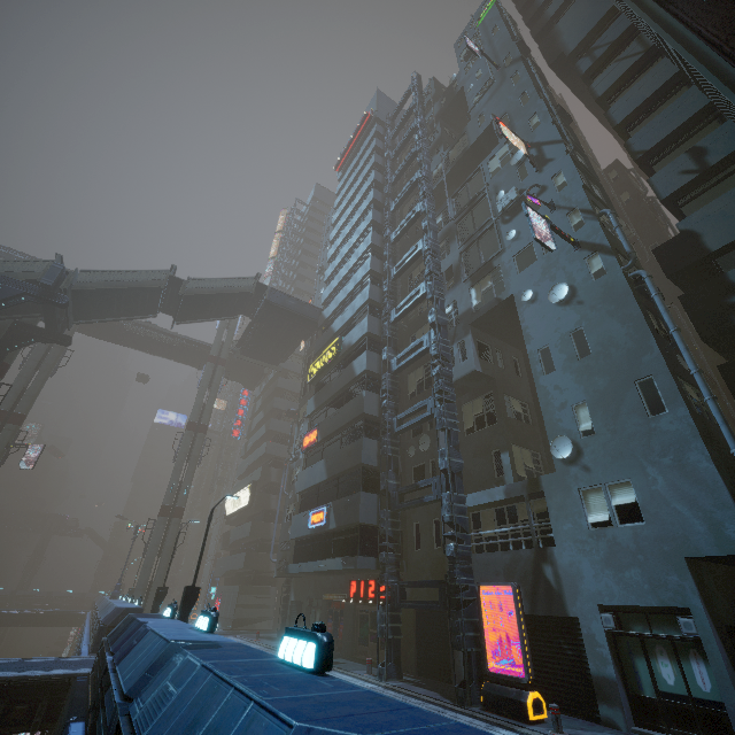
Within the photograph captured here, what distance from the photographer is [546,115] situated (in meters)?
20.7

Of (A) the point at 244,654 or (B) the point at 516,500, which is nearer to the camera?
(A) the point at 244,654

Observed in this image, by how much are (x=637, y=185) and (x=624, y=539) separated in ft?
104

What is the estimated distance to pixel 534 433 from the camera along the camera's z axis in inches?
765

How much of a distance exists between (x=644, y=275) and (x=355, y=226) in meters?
26.7

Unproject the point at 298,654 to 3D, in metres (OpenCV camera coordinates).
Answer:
(-0.92, 3.79, 4.86)

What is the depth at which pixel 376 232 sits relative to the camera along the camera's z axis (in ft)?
100

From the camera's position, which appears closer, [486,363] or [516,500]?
[516,500]

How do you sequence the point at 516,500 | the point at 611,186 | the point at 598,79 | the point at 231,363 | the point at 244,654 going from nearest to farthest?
the point at 244,654 < the point at 516,500 < the point at 598,79 < the point at 611,186 < the point at 231,363

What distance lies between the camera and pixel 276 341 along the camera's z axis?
39.8m

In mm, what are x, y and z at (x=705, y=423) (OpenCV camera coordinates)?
(10346, 1704, 11242)

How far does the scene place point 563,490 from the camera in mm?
13234

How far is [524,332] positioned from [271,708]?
16751 millimetres

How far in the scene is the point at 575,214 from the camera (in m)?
16.8

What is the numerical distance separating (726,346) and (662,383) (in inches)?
131

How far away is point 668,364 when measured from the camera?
11.9 m

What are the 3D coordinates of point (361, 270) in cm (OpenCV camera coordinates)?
(-51, -777, 2941)

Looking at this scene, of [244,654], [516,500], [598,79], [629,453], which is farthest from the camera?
[598,79]

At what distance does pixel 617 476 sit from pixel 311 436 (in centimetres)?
1955

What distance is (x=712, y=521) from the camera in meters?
9.66

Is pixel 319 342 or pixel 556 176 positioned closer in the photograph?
pixel 556 176

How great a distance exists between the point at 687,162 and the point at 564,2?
2010 centimetres

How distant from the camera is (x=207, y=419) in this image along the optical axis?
4241 centimetres
